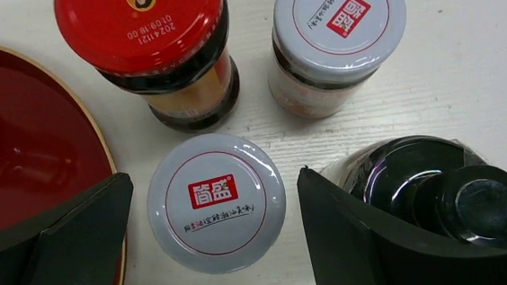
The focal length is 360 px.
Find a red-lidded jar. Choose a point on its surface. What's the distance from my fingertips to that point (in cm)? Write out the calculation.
Where the fingertips would meet: at (213, 179), depth ≈ 14.9 cm
Red-lidded jar: at (140, 4), depth ≈ 13.0 cm
Forward = object depth - fingertip depth = 13.0 - 14.9 = -1.9 cm
Right of the fingertips ≈ -2.6 cm
Down from the fingertips ≈ -6.7 cm
Straight-line distance = √(forward² + right² + down²) = √((-1.9)² + (-2.6)² + (-6.7)²) = 7.4 cm
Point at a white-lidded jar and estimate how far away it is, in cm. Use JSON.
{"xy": [338, 8], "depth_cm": 16.4}
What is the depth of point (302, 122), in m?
0.252
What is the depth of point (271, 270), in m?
0.235
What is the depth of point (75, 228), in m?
0.096
